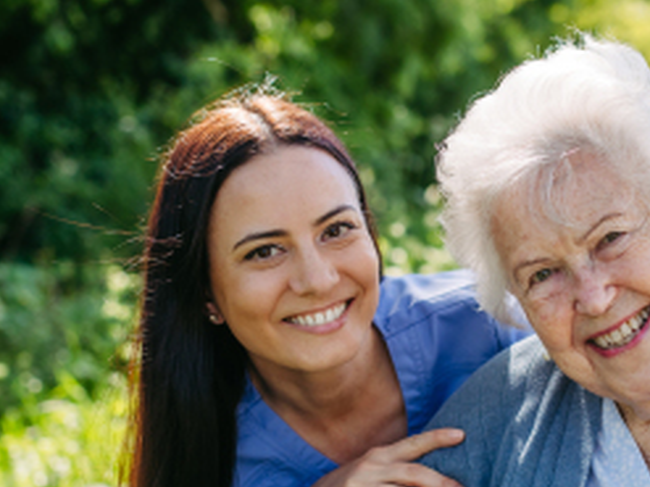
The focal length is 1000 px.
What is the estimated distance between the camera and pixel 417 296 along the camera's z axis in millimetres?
2455

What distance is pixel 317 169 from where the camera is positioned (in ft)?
7.23

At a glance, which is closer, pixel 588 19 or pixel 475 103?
pixel 475 103

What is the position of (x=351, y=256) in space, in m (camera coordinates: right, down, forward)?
(0.06, 0.03, 2.21)

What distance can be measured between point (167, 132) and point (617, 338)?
7.75m

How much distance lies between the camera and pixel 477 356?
237cm

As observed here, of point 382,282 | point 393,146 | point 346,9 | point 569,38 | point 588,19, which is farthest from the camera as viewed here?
point 588,19

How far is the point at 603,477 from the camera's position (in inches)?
70.4

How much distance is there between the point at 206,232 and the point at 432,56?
757cm

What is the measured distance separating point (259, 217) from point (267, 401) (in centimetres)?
48

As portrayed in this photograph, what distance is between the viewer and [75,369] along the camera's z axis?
213 inches

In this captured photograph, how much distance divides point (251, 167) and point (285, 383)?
53 centimetres

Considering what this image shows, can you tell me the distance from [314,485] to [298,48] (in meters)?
6.28

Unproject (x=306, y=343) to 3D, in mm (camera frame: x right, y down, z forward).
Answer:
(-38, 216, 2181)

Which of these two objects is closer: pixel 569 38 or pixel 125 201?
pixel 569 38

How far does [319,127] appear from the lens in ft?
7.59

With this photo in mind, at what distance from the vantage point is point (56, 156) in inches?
341

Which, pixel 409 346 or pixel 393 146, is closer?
pixel 409 346

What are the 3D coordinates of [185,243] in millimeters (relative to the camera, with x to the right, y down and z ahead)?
(-289, 4, 2229)

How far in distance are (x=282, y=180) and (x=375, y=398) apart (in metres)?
0.58

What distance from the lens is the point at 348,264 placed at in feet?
7.24

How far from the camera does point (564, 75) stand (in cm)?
181

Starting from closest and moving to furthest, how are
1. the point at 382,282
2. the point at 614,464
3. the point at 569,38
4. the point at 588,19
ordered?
the point at 614,464, the point at 569,38, the point at 382,282, the point at 588,19
